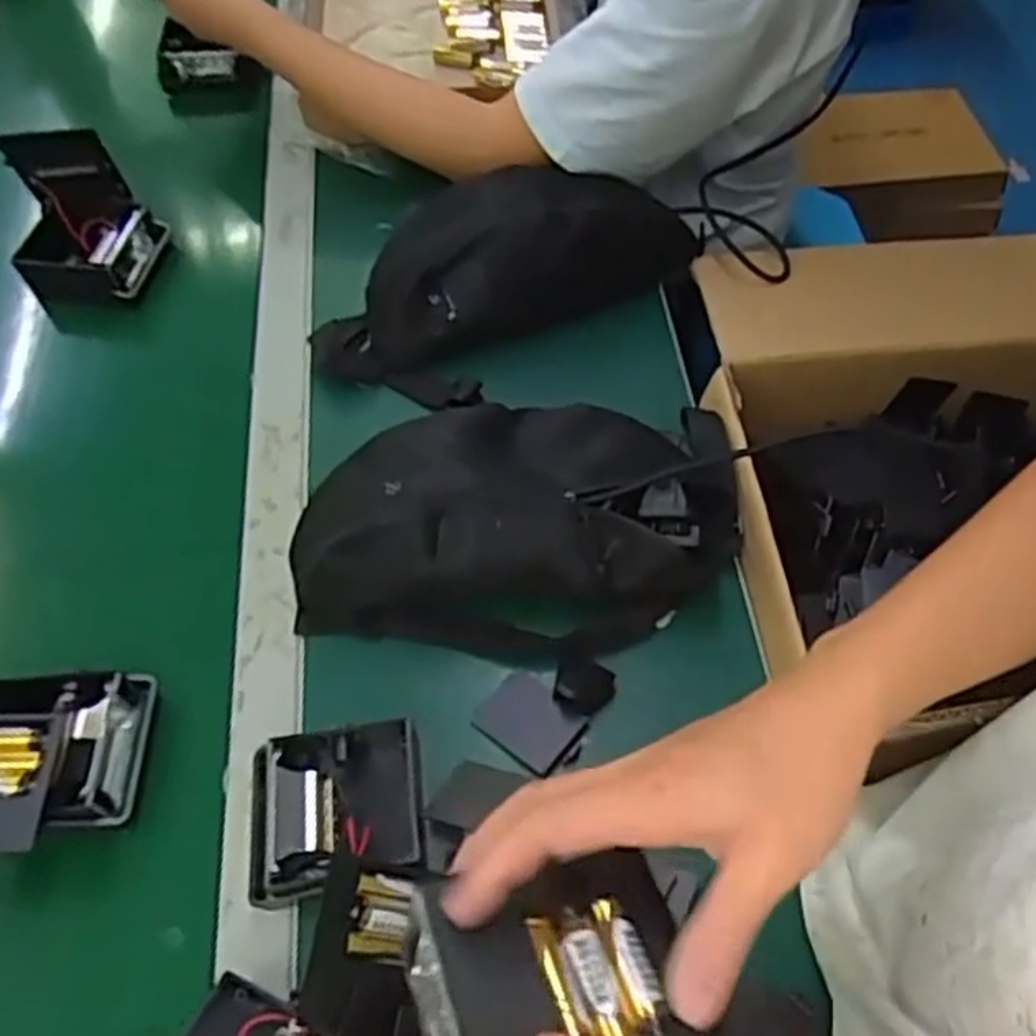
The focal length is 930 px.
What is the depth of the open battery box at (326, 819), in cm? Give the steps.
Opposite edges: (289, 734), (289, 905)
True size ≈ 9.7 cm
Apparent size = 905 − 734 = 171 px
Depth = focal length × true size ÷ apparent size = 930 × 9.7 ÷ 171 = 52.8 cm
